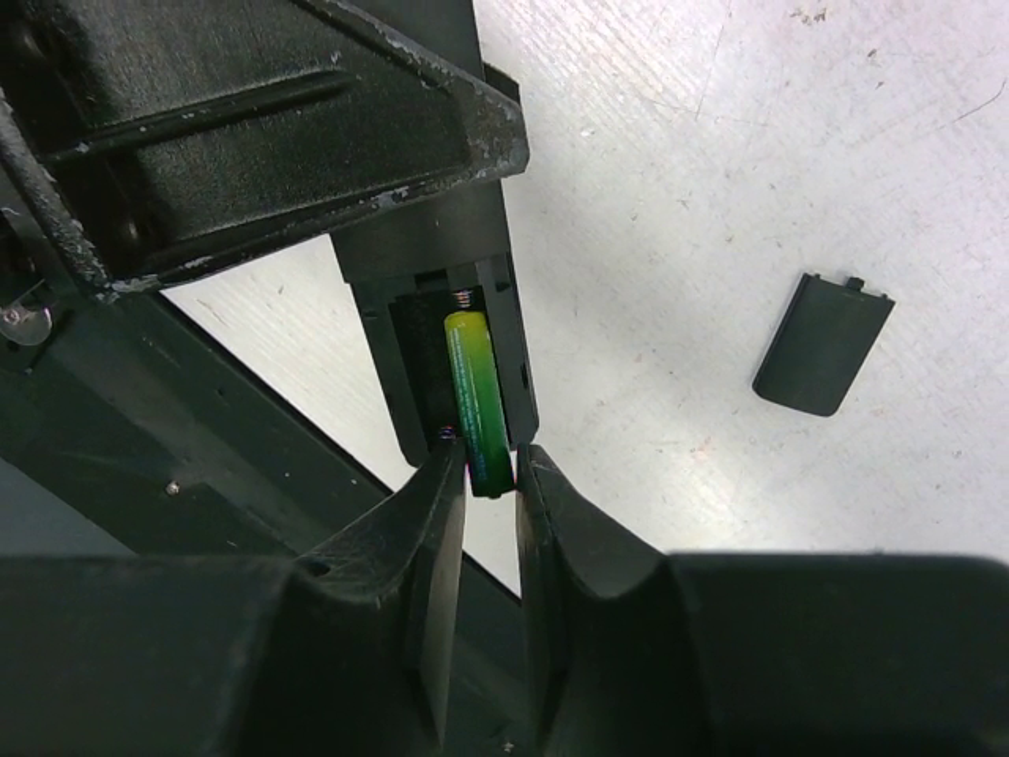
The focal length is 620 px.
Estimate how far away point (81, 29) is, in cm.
9.7
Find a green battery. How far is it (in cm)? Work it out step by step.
Pixel: (473, 393)
Endpoints: (464, 312), (494, 497)
Size in the image = sqrt((494 - 464)^2 + (497 - 312)^2) = 187 px
Physical size: about 4.3 cm
Depth = focal length * physical size / size in the image = 620 * 4.3 / 187 = 14.3 cm
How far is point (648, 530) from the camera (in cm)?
30.9
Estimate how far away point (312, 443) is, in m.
0.31
